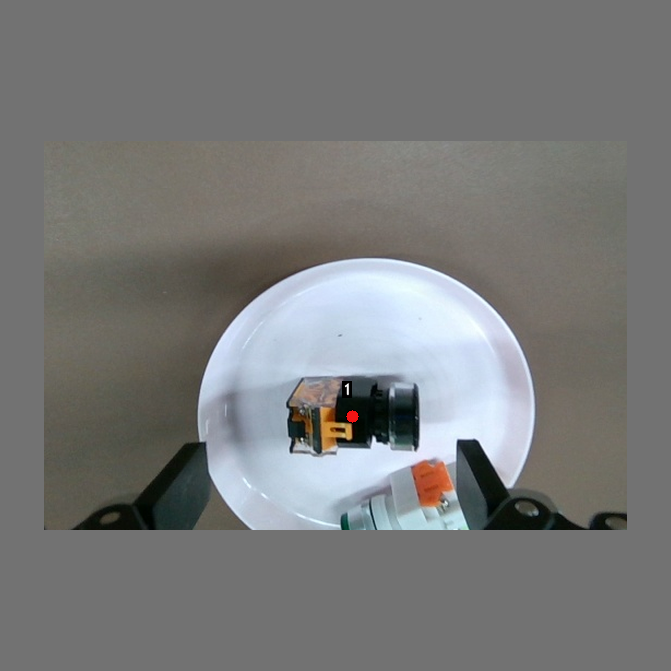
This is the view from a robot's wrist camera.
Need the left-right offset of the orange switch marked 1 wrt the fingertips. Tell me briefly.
0.8 centimetres right, approximately.
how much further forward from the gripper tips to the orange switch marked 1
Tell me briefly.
4.5 centimetres along the approach axis.
